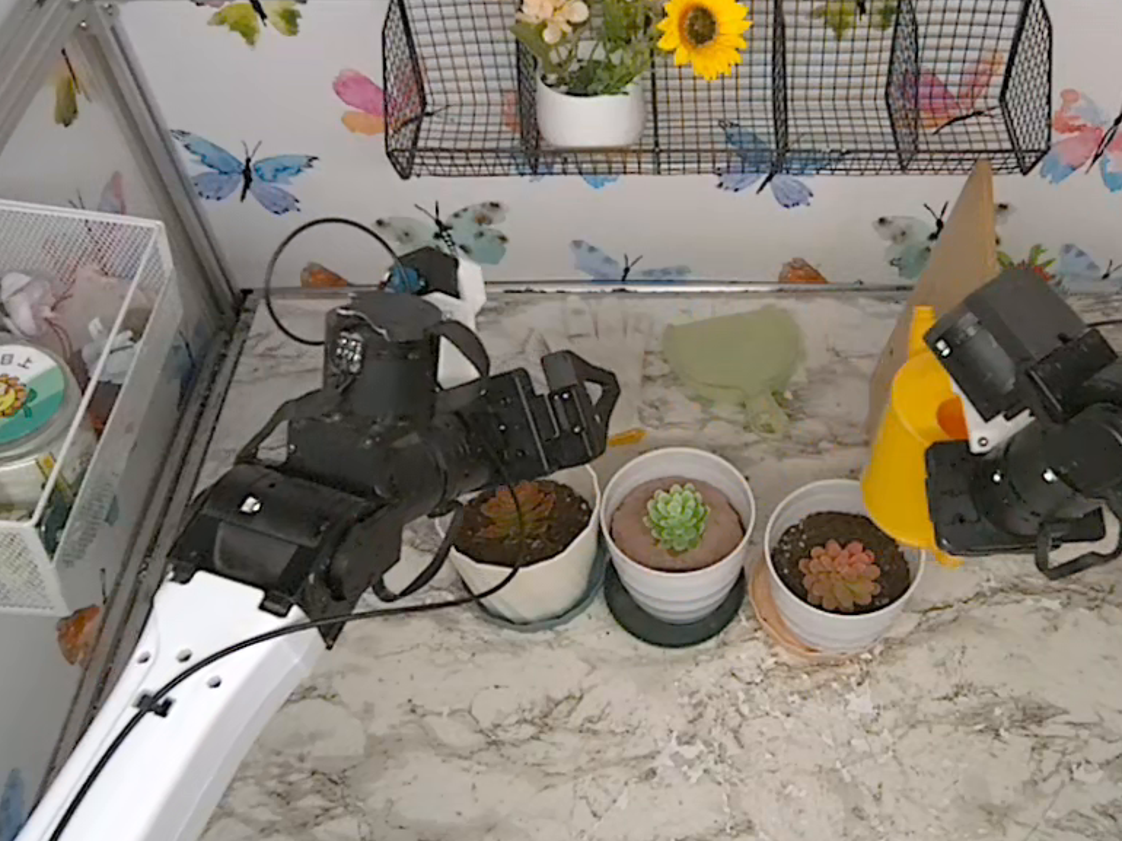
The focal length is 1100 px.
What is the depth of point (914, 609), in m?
0.988
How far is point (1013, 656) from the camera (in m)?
0.964
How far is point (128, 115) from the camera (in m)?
1.042
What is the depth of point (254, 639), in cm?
46.1
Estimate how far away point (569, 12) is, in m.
0.862
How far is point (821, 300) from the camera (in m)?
1.251
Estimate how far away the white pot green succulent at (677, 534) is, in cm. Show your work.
Edges: (677, 445), (677, 623)
Real span ≈ 15.2 cm
Span in the image = 623 - 445 = 178 px
Depth = focal length · real span / span in the image = 1100 · 15.2 / 178 = 93.9 cm
